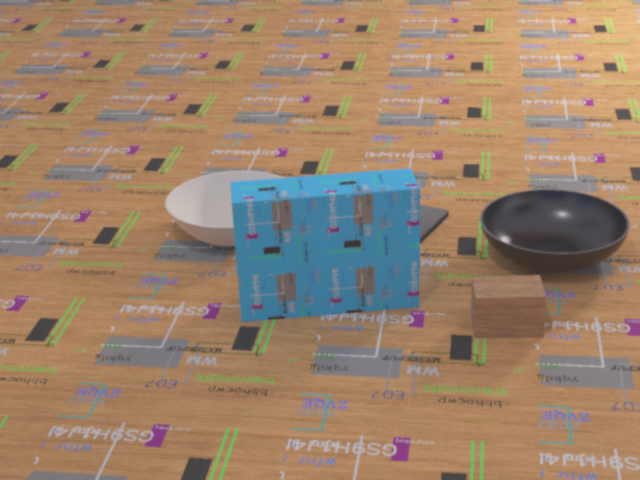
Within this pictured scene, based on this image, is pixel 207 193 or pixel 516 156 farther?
pixel 516 156

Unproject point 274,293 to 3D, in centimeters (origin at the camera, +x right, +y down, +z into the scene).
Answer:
(-5.5, 6.4, 135.1)

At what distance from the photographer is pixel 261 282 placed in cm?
134.2

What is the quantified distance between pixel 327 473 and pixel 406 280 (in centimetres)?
32.9

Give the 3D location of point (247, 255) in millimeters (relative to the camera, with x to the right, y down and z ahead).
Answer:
(-86, 18, 1324)

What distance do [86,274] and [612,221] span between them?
0.704 metres

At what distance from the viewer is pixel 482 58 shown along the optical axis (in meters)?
2.231

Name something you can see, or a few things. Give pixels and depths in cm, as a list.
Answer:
- block (508, 306): 129.0 cm

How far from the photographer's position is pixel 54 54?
2370mm

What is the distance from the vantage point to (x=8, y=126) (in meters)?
1.998

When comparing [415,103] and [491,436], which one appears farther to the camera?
[415,103]

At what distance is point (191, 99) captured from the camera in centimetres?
208.5

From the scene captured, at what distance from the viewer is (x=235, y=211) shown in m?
1.297

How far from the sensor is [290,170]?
177.2cm

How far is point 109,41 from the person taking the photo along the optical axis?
2438 millimetres

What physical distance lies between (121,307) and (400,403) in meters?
0.405

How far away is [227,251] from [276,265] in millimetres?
214

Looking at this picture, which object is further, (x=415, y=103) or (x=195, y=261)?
(x=415, y=103)
